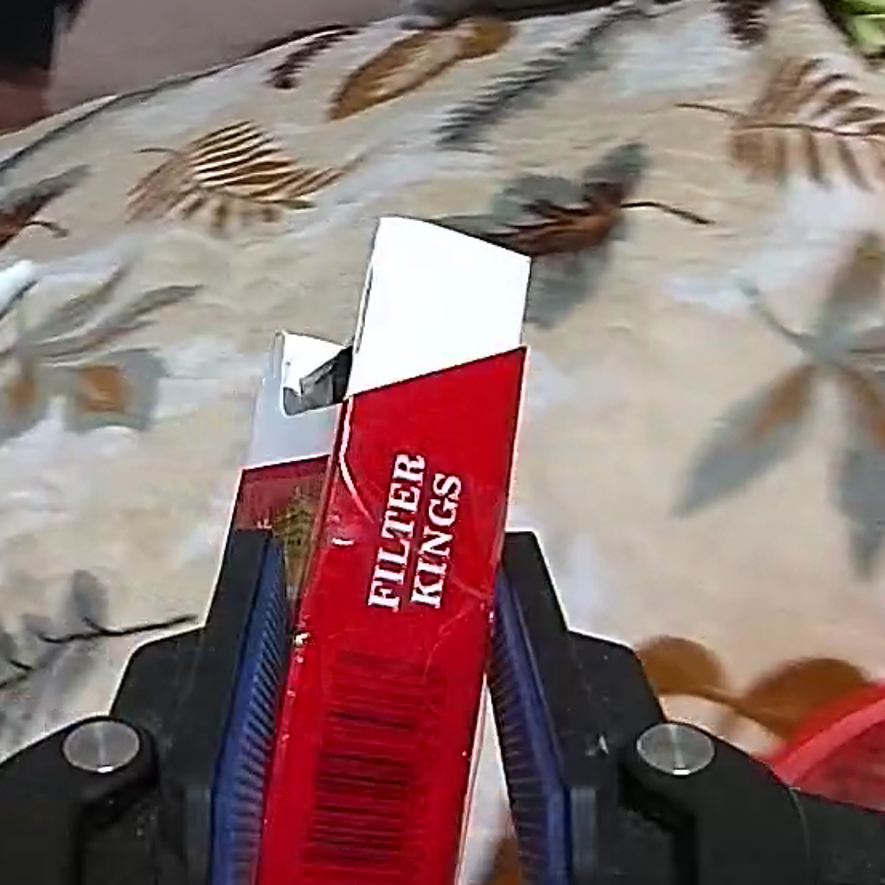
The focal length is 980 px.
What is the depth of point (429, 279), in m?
0.124
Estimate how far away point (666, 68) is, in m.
0.580
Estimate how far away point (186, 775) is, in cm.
7.4
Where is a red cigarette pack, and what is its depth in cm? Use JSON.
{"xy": [391, 626], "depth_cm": 10.5}
